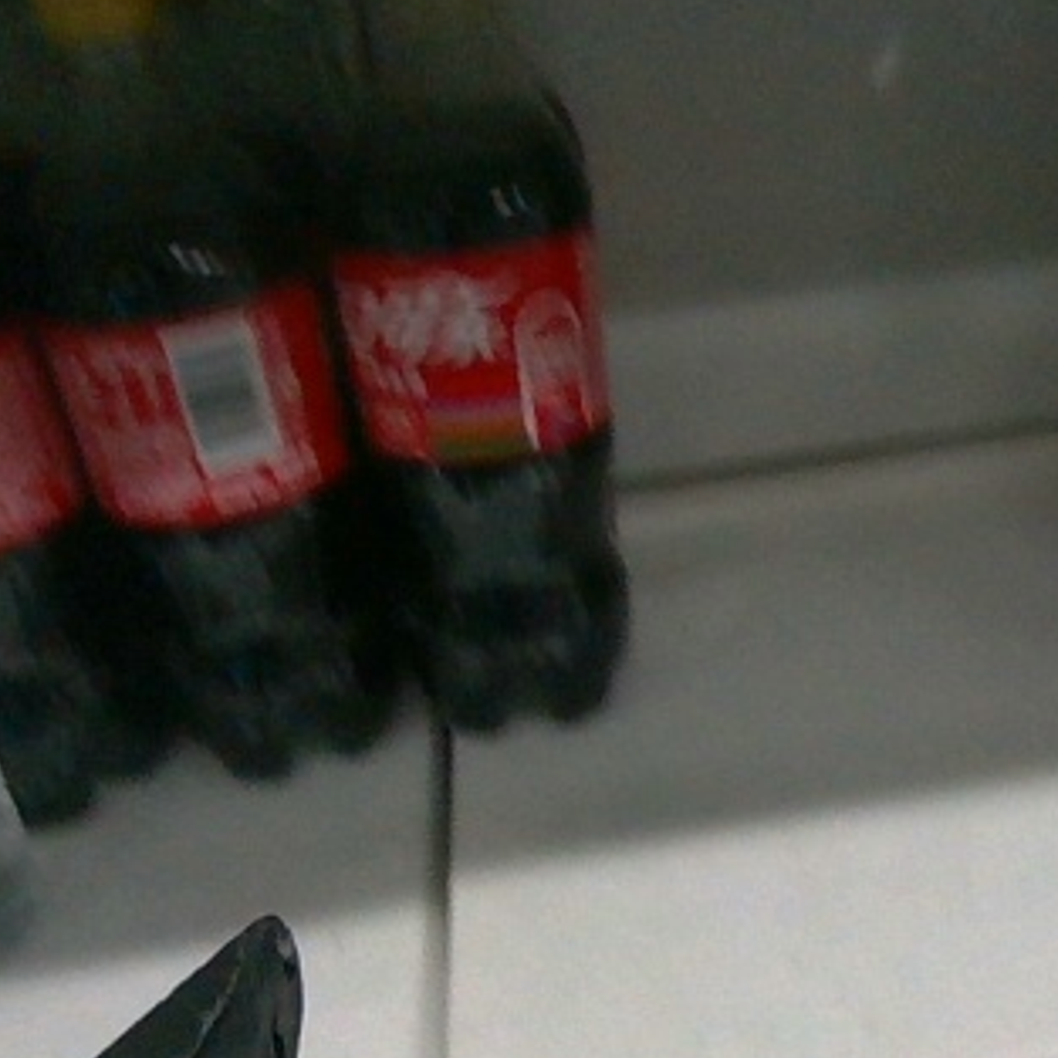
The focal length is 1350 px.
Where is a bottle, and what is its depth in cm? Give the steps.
Location: (474, 336)
Endpoints: (347, 327), (596, 303)
Span in pixels = sqrt((596 - 347)**2 + (327 - 303)**2) = 250 px
Real span ~ 7.0 cm
Depth = focal length * real span / span in pixels = 1350 * 7.0 / 250 = 37.8 cm
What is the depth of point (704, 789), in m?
0.418
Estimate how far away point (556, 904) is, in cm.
37.4
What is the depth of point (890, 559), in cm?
53.3
